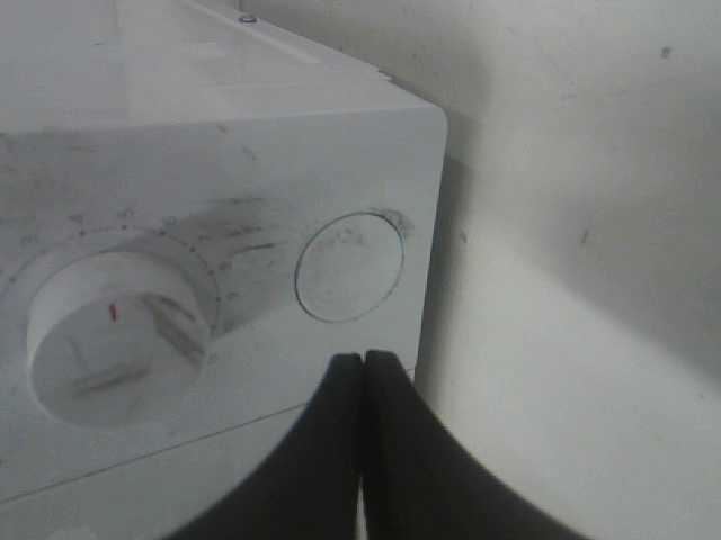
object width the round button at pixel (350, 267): 0.035 metres
